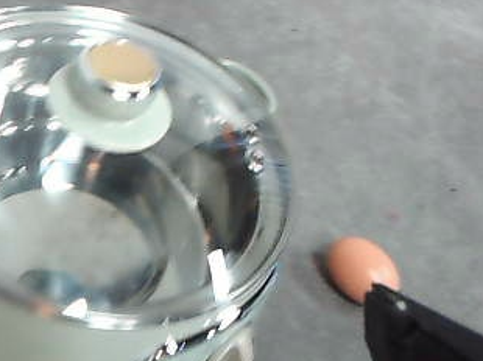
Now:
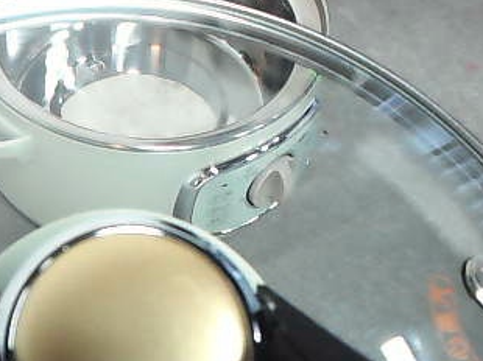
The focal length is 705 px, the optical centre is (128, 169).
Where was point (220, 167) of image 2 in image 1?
[179, 343]
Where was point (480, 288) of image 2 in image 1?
out of view
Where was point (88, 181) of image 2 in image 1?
[22, 348]
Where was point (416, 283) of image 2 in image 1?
out of view
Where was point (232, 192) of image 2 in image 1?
out of view
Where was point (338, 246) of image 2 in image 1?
out of view
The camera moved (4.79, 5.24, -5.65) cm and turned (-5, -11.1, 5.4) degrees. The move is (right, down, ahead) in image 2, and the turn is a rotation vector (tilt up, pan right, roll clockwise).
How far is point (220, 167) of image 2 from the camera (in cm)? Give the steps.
Same point in image 1: (179, 343)
Lens distortion: small
Without the rotation = (179, 343) rotated by (5, 11.1, -5.4) degrees = (332, 272)
Shift in x = 332 - 220 = 112 px
Pixels from centre = 332 - 128 = 204 px
Depth = (focal length * move right - pixels from centre * move ahead) / shift = (705 * 4.79 - 204 * (-5.65)) / 112 = (3376.95 - (-1152.6)) / 112 = 4529.55 / 112 = 40.4 cm
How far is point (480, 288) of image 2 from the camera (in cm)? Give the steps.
Same point in image 1: out of view, so can't triangulate
Estimated depth ~ 48.6 cm
